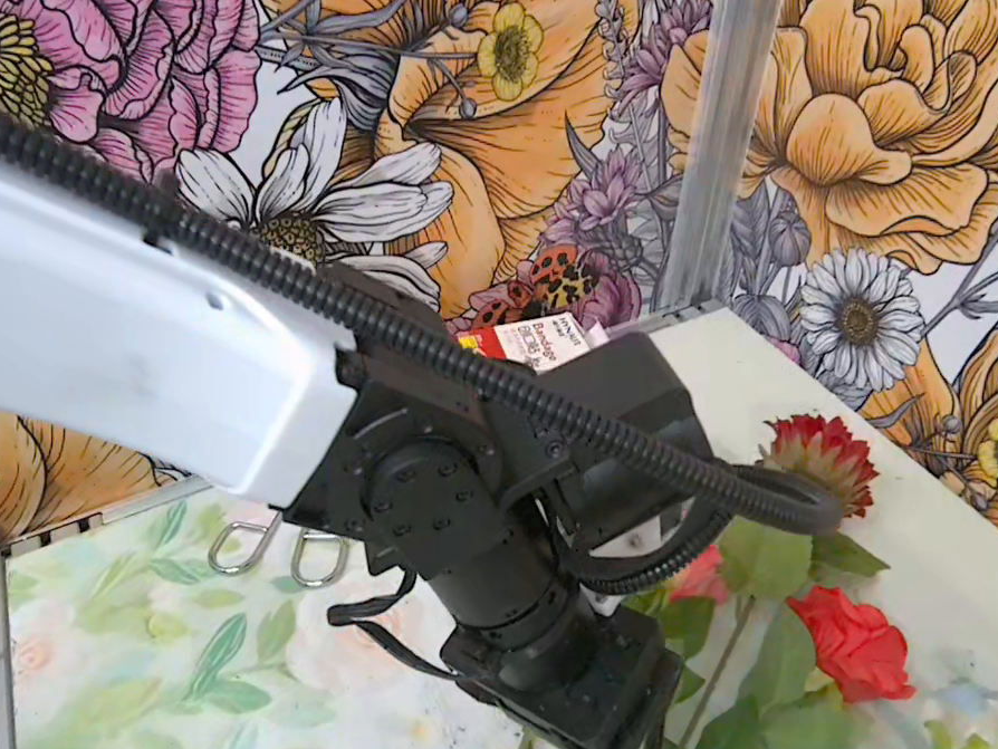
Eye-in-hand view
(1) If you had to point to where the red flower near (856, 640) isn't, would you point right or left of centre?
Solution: left
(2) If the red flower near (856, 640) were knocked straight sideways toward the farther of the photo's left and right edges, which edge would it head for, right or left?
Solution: left
